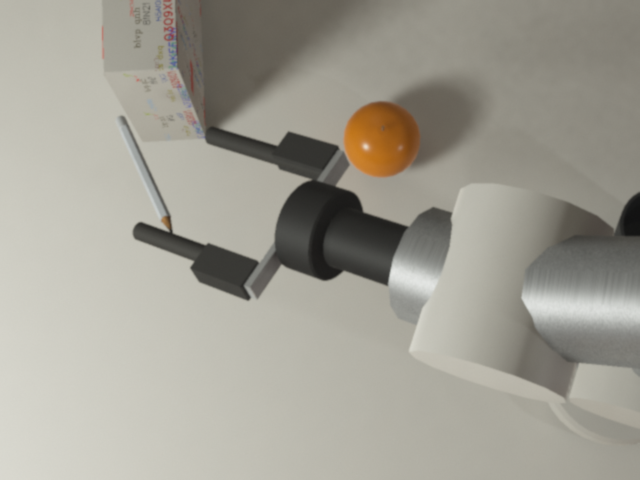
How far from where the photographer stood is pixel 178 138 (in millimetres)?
1253

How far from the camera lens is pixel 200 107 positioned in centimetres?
122.2

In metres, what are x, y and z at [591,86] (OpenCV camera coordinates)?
(0.259, -0.146, 1.261)

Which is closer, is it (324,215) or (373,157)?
(324,215)

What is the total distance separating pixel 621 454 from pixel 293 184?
39.0 centimetres

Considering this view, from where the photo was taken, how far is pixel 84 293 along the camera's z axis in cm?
123.3

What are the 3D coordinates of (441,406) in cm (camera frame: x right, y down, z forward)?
(11.1, 15.2, 120.6)

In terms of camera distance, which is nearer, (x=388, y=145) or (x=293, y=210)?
(x=293, y=210)

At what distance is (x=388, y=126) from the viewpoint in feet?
3.904

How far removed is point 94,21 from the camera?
1284mm

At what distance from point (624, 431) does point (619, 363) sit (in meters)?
0.391

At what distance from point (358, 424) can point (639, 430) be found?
24.9cm

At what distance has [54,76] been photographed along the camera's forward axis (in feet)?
4.180

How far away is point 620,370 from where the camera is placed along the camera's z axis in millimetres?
1009

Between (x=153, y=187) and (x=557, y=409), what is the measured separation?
41.9 cm

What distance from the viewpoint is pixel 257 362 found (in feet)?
3.992

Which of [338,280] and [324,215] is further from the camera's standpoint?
[338,280]

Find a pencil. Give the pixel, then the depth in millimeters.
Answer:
(144, 172), 1031 millimeters
